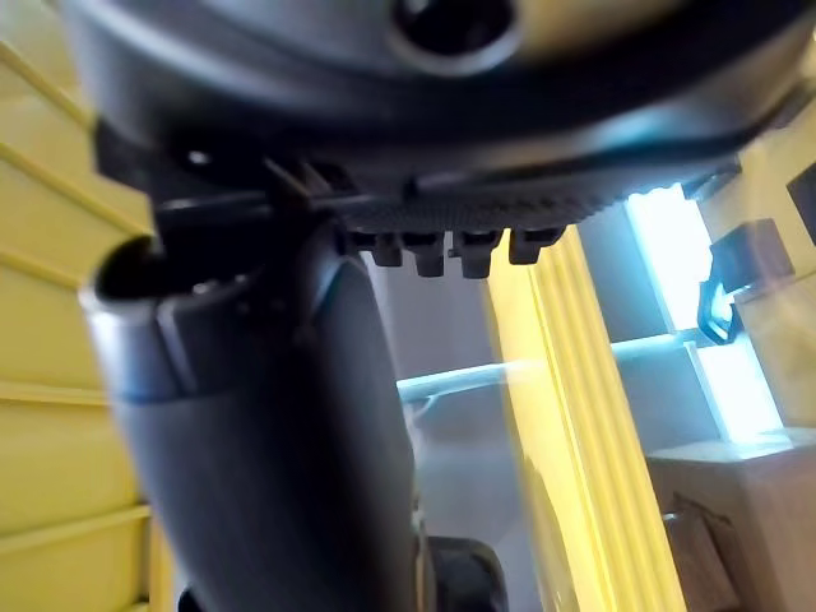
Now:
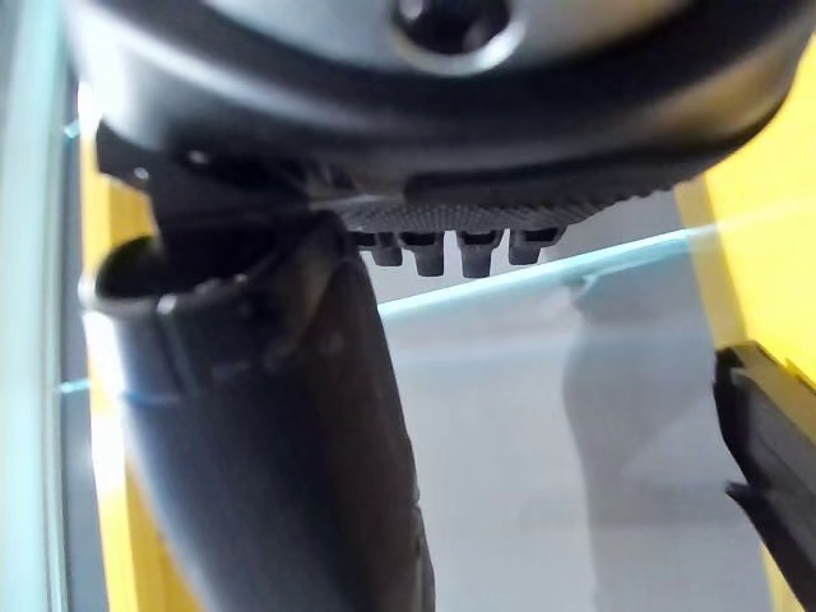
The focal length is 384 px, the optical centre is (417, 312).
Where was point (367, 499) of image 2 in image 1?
on the gripper
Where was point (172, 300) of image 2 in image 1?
on the gripper
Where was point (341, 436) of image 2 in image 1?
on the gripper
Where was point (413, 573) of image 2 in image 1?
on the gripper
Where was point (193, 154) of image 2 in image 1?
on the gripper
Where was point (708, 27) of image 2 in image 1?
on the gripper
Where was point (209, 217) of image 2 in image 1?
on the gripper
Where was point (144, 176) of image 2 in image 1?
on the gripper
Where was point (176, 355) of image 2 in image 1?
on the gripper
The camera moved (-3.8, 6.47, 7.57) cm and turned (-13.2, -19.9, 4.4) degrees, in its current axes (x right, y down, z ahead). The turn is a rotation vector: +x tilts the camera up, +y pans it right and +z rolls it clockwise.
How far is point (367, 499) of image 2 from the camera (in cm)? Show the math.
Same point in image 1: it moves with the camera, so can't triangulate
Estimated depth ~ 6.5 cm
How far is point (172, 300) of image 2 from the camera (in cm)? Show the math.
Same point in image 1: it moves with the camera, so can't triangulate
Estimated depth ~ 4.5 cm
